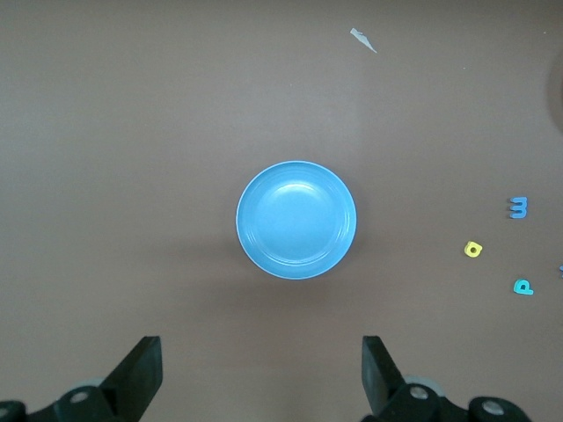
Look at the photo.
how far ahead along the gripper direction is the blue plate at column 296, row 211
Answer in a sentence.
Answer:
Moving straight along its axis, the tool tip reaches the level of the blue plate at column 296, row 211 after 41.6 cm.
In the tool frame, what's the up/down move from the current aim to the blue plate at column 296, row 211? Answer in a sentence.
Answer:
The gripper-frame vertical offset from the gripper line to the blue plate at column 296, row 211 comes out to 3.2 cm up.
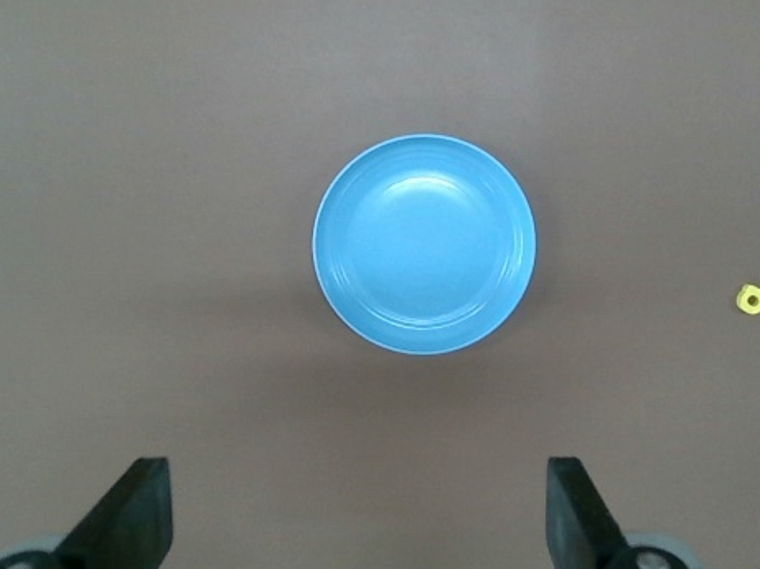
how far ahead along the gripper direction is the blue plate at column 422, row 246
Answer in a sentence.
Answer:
Moving straight along its axis, the tool tip reaches the level of the blue plate at column 422, row 246 after 42.1 cm.
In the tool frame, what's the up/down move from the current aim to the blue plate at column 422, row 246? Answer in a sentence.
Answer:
The gripper-frame vertical offset from the gripper line to the blue plate at column 422, row 246 comes out to 1.0 cm up.
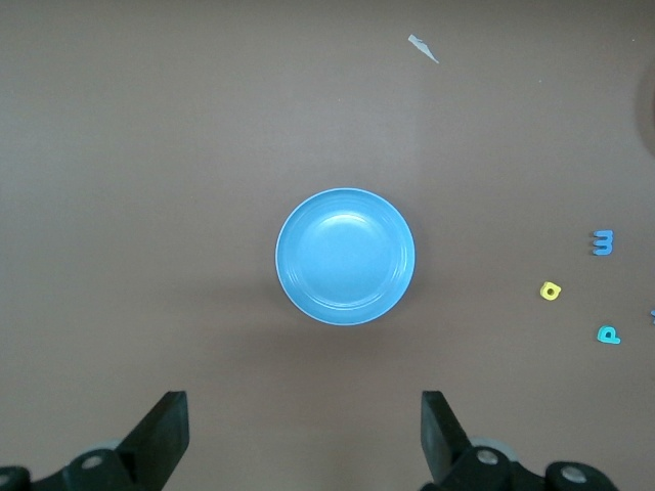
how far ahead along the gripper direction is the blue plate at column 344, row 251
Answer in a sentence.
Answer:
Moving straight along its axis, the tool tip reaches the level of the blue plate at column 344, row 251 after 41.8 cm.
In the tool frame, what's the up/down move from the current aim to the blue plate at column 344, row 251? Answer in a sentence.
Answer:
The gripper-frame vertical offset from the gripper line to the blue plate at column 344, row 251 comes out to 2.4 cm up.
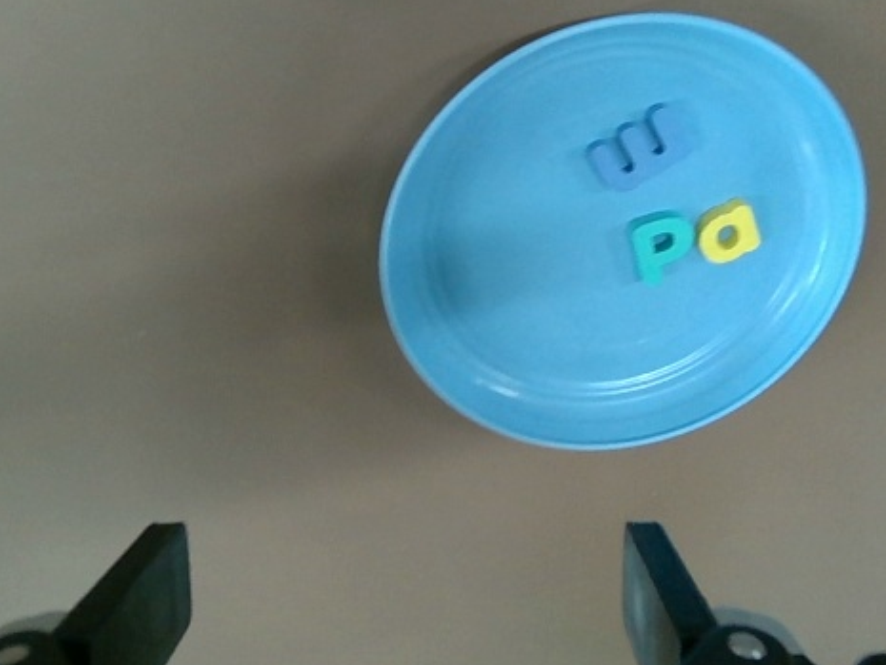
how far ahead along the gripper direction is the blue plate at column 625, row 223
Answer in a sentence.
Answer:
Moving straight along its axis, the tool tip reaches the level of the blue plate at column 625, row 223 after 15.2 cm.
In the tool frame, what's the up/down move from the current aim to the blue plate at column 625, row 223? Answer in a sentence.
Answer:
The gripper-frame vertical offset from the gripper line to the blue plate at column 625, row 223 comes out to 6.4 cm up.
